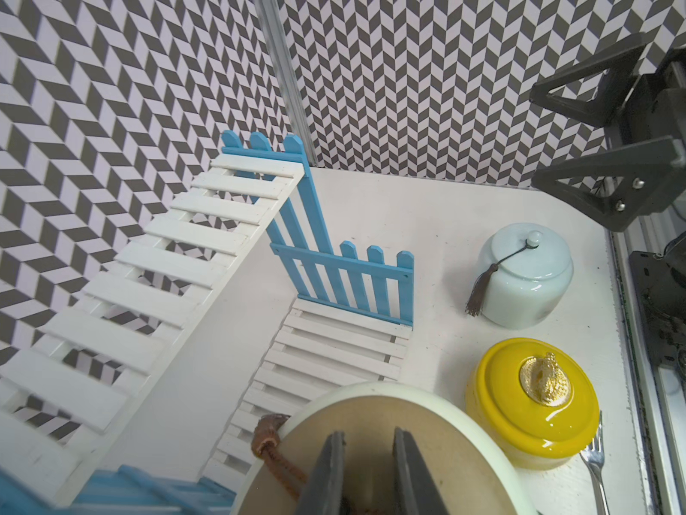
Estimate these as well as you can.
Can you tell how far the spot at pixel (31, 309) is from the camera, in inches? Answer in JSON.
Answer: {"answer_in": 14.2}
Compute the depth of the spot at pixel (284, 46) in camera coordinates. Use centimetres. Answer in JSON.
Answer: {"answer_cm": 68.5}
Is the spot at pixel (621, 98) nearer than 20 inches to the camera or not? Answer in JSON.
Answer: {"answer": true}
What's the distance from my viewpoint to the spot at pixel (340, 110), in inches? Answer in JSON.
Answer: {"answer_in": 29.4}
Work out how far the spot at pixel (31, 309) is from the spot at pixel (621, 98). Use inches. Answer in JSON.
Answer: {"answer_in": 26.0}
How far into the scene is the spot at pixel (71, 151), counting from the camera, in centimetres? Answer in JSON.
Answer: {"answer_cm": 37.8}
